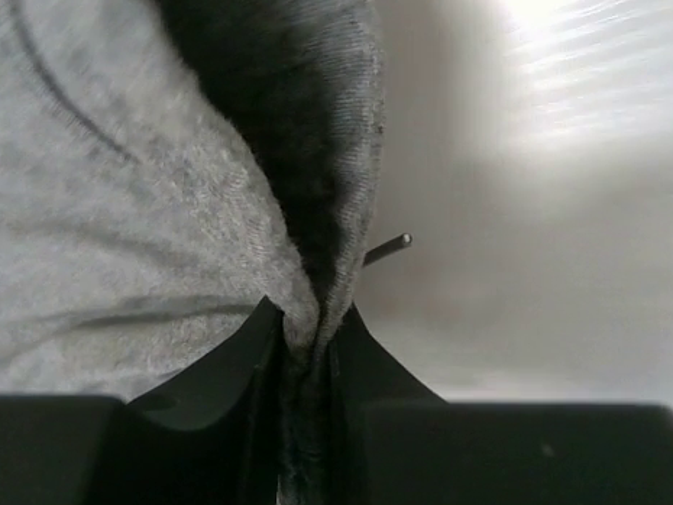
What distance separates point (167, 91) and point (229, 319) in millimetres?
69

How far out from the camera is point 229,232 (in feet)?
0.505

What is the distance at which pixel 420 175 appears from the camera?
14.9cm

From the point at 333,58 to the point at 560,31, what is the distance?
5.1cm

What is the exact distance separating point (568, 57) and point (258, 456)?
0.330ft

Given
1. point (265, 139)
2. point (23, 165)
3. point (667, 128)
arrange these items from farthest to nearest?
point (23, 165), point (265, 139), point (667, 128)

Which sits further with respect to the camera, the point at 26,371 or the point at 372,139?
the point at 26,371

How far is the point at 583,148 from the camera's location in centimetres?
12.7

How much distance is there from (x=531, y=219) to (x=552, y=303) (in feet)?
0.085

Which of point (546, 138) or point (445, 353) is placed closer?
point (546, 138)

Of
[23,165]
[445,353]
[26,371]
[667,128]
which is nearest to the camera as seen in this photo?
[667,128]

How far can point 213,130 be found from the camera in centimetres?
14.7

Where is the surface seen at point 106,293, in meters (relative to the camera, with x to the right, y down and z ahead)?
(-0.081, 0.014, 0.199)

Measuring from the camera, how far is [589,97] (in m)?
0.121

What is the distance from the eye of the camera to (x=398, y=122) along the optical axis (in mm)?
144

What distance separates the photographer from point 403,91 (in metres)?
0.139

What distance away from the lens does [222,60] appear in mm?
148

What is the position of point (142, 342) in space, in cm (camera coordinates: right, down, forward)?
(-6.7, 3.1, 19.7)

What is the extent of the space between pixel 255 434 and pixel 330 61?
9.3cm

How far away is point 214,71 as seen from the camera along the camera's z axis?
0.150 meters

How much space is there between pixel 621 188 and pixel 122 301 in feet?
0.520

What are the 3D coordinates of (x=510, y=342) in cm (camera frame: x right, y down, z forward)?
(5.0, 2.6, 16.5)

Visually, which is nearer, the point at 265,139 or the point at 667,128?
the point at 667,128
